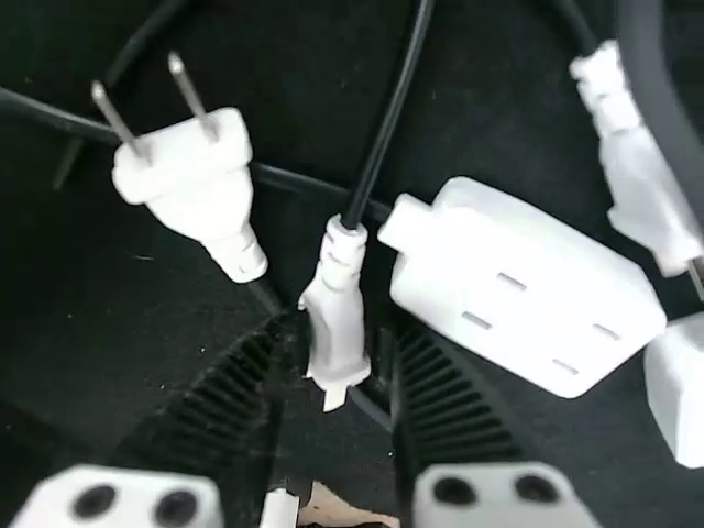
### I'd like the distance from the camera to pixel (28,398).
6.4 inches.

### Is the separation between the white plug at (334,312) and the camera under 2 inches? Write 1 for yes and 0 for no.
0

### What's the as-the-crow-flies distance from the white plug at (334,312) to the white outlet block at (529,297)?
1.7 inches.

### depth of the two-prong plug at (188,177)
3.8 inches.

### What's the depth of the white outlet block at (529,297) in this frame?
3.9 inches.

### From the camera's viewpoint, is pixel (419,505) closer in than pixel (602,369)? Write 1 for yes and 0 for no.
1

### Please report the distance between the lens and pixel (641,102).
3.3 inches.

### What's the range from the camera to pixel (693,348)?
4.3 inches.

